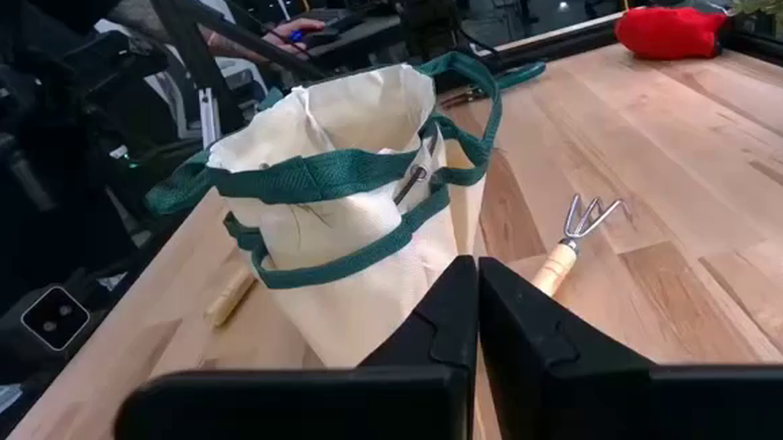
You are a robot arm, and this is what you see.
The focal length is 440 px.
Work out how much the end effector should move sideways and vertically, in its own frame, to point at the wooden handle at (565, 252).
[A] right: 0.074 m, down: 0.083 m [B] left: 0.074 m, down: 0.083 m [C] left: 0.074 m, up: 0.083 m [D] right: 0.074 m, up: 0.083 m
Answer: A
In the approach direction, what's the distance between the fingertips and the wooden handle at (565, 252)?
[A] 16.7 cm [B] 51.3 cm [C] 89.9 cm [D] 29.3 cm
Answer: A
